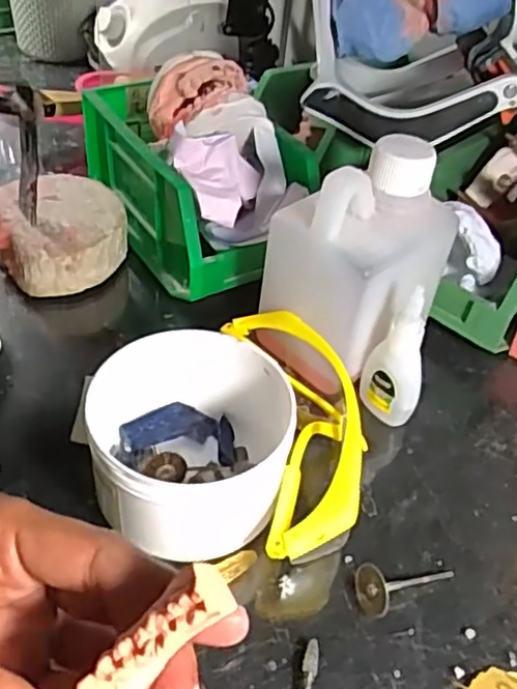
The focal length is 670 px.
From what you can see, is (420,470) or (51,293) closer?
(420,470)

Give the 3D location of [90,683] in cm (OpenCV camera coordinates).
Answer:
(-4.5, 9.0, 18.2)

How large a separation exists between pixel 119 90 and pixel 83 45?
0.882 feet

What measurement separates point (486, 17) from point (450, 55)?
101 millimetres

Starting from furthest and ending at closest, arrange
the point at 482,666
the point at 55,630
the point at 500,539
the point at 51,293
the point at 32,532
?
the point at 51,293, the point at 500,539, the point at 482,666, the point at 55,630, the point at 32,532

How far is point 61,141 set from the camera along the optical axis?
59.0 cm

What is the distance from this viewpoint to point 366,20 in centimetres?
42.9

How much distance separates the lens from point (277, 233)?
36.3 cm

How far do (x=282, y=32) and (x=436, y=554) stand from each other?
54.7 centimetres

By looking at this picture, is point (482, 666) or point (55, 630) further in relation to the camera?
point (482, 666)

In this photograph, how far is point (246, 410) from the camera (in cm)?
36.4

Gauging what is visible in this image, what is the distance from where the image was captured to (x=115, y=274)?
0.450 metres

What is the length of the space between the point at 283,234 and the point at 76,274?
0.146 metres

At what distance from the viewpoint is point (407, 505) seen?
0.345m

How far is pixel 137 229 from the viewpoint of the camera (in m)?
0.468

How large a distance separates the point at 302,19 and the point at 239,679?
0.613 metres

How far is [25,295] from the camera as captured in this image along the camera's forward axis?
1.408 ft

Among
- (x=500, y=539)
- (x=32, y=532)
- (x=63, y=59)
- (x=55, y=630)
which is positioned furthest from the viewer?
(x=63, y=59)

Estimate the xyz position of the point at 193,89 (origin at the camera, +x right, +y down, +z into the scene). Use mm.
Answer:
(-41, -161, 417)

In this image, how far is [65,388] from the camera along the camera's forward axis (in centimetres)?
38.9

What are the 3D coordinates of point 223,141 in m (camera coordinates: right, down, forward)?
(-0.021, -0.120, 0.391)

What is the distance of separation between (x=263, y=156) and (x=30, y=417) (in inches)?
8.10

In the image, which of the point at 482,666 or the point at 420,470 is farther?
the point at 420,470
